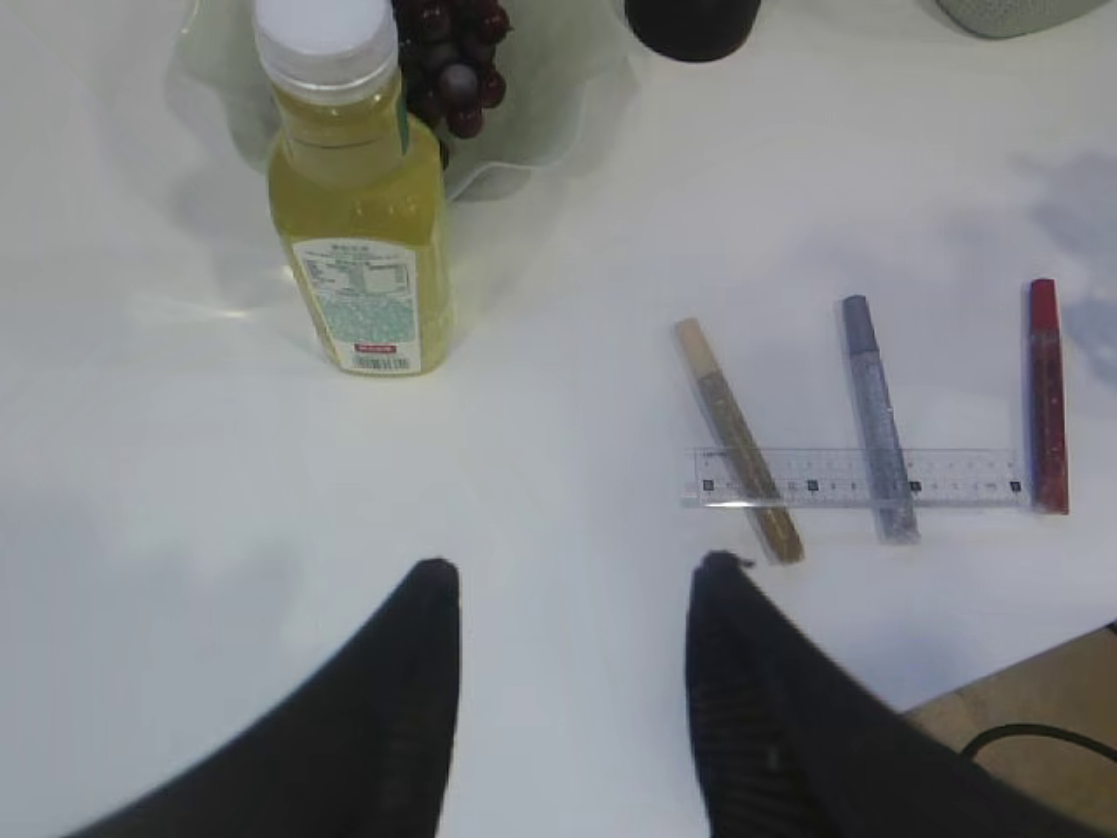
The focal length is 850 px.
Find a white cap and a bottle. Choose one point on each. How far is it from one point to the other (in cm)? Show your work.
White cap: pixel (327, 51), depth ≈ 24.1 cm
Bottle: pixel (355, 170), depth ≈ 28.5 cm
Difference in the image plane ≈ 2.2 cm
Depth difference = 28.5 - 24.1 = 4.4 cm
Total distance = √(difference in the image plane² + depth difference²) = √(2.2² + 4.4²) = 4.9 cm
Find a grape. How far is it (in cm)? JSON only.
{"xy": [463, 123], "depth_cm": 42.6}
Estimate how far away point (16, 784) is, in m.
0.340
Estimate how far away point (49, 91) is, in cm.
46.6
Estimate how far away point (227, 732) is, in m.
0.355
